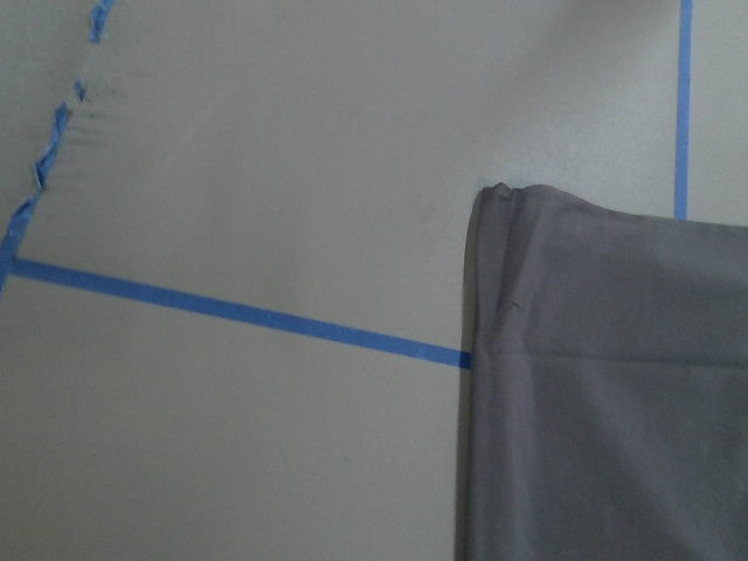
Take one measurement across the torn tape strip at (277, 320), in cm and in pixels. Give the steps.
Actual size ≈ 25.8 cm
Opposite edges: (14, 266), (469, 360)
Size in pixels = √((469 - 14)² + (360 - 266)²) = 465 px
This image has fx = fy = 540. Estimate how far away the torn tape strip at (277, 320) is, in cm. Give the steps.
Depth = focal length · actual size / size in pixels = 540 · 25.8 / 465 = 30.0 cm
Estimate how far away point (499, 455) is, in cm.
31.3
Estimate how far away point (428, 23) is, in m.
0.375
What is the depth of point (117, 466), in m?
0.279
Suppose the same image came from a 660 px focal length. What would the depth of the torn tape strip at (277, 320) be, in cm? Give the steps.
Depth = focal length · actual size / size in pixels = 660 · 25.8 / 465 = 36.6 cm
